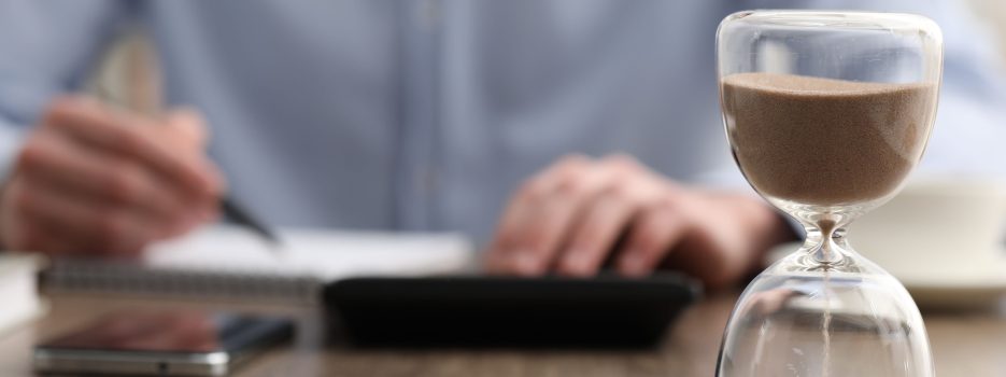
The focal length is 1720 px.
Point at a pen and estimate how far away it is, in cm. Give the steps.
Pixel: (224, 200)
Endpoints: (95, 86), (275, 246)
Apparent span = sqrt((275 - 95)^2 + (246 - 86)^2) = 241 px
Physical span: about 11.7 cm
Depth = focal length * physical span / apparent span = 1720 * 11.7 / 241 = 83.5 cm
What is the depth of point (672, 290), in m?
0.64
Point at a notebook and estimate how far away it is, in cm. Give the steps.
Pixel: (261, 264)
Endpoints: (42, 277), (471, 251)
Apparent span = sqrt((471 - 42)^2 + (277 - 251)^2) = 430 px
Physical span: about 19.6 cm
Depth = focal length * physical span / apparent span = 1720 * 19.6 / 430 = 78.4 cm
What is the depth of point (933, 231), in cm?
74.0
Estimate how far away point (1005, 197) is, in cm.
72.6
